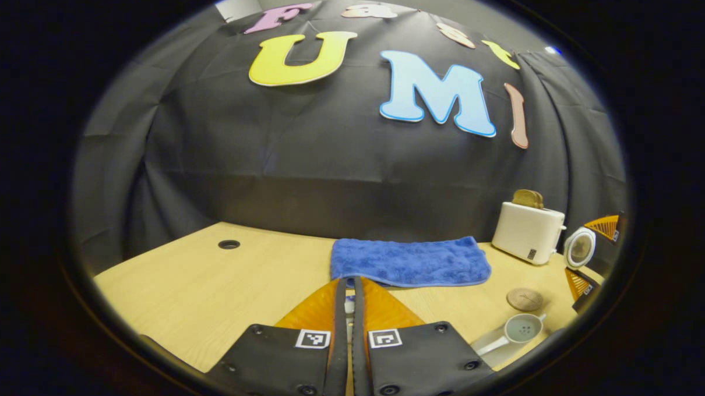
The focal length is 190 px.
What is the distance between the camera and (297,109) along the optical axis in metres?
0.475

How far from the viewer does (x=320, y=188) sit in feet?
1.707

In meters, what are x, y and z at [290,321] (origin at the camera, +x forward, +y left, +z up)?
(0.075, 0.032, -0.073)

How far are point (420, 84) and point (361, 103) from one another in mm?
214

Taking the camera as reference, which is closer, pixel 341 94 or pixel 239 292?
pixel 239 292

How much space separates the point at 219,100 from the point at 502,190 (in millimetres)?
1044

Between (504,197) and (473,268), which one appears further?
(504,197)

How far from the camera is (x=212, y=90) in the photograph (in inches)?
16.48

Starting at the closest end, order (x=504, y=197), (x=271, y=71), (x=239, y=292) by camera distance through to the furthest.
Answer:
(x=239, y=292) < (x=271, y=71) < (x=504, y=197)

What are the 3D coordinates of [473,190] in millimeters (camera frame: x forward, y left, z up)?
(518, -392, 27)

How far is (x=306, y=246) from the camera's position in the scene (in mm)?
474

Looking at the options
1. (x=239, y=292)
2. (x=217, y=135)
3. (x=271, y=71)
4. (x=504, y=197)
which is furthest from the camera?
(x=504, y=197)

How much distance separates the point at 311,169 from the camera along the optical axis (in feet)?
1.670

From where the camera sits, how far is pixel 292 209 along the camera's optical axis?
535 millimetres

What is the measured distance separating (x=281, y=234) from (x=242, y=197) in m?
0.185

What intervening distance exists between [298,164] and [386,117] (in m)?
0.290

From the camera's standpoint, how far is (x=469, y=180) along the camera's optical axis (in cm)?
51.1

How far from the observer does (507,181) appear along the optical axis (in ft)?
1.667

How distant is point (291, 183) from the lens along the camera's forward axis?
517 mm

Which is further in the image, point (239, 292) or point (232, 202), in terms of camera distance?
point (232, 202)

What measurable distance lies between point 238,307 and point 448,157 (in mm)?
630

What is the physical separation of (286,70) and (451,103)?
0.528 m

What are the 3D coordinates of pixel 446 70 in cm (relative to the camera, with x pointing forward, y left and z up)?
(44.9, -33.2, 51.4)
